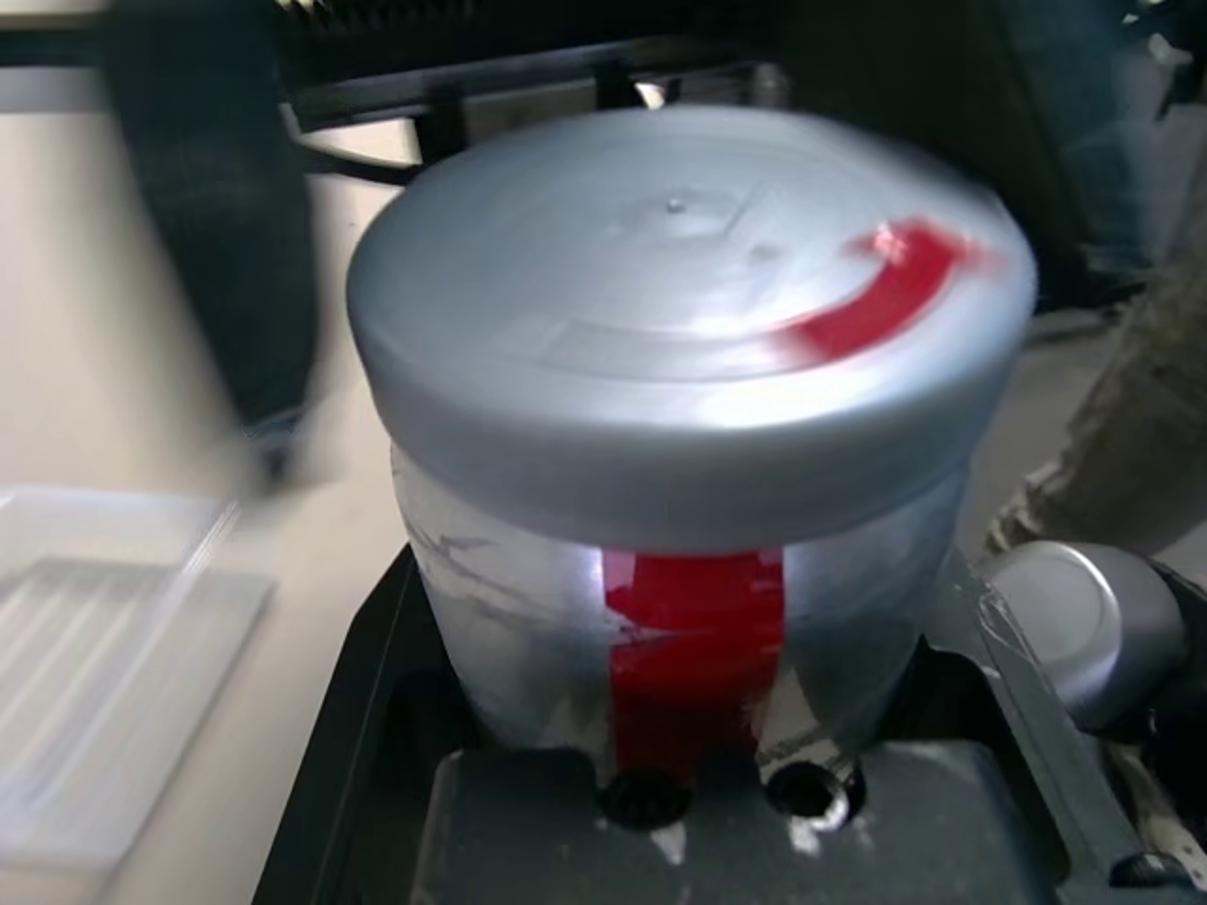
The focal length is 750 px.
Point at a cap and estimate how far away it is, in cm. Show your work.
Location: (681, 329)
Opposite edges: (353, 329), (1023, 329)
Apparent span = 1023 - 353 = 670 px
Physical span ≈ 5.2 cm
Distance = focal length * physical span / apparent span = 750 * 5.2 / 670 = 5.8 cm
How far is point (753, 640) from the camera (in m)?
0.062
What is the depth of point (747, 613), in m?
0.060
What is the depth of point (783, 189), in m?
0.068
